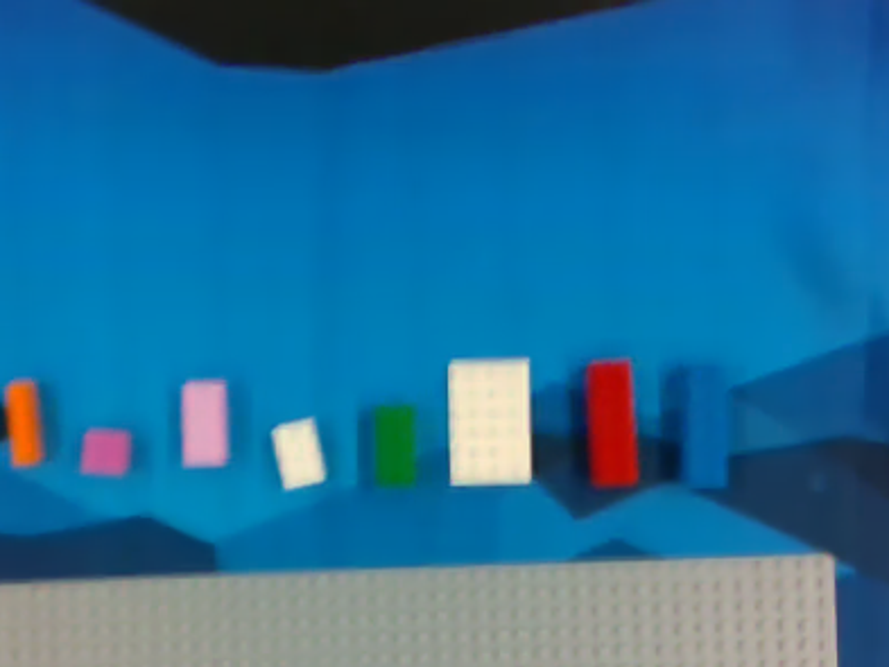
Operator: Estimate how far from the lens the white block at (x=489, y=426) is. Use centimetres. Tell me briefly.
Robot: Roughly 41.1 centimetres.
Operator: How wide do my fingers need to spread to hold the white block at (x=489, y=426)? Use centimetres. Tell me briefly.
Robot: Best guess: 3.2 centimetres.
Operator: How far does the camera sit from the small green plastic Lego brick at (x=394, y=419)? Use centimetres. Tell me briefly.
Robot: Around 40.5 centimetres.
